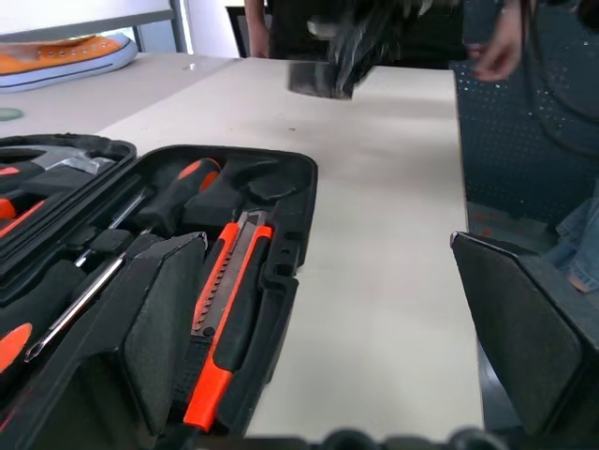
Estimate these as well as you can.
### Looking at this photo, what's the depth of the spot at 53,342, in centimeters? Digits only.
15.5

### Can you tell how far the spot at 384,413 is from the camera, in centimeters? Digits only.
14.4

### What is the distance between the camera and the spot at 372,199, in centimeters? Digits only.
27.6

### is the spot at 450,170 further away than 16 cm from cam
yep

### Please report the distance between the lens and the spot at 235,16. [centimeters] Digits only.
107.3

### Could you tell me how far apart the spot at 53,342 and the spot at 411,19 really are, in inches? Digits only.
11.2

